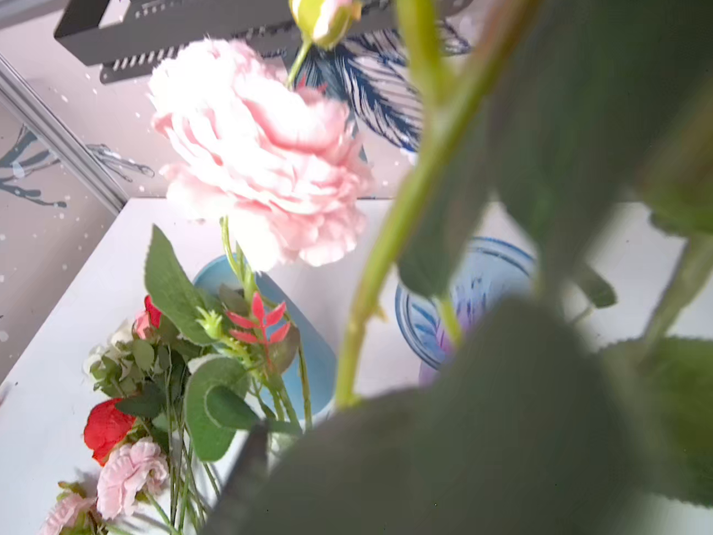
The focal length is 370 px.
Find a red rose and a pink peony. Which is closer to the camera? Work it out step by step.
Red rose: pixel (108, 427), depth ~ 48.4 cm
Pink peony: pixel (266, 142), depth ~ 11.1 cm
Depths: 11.1 < 48.4
Closer to the camera: pink peony
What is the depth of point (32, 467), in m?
0.54
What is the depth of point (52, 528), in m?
0.42
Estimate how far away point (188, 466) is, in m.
0.46
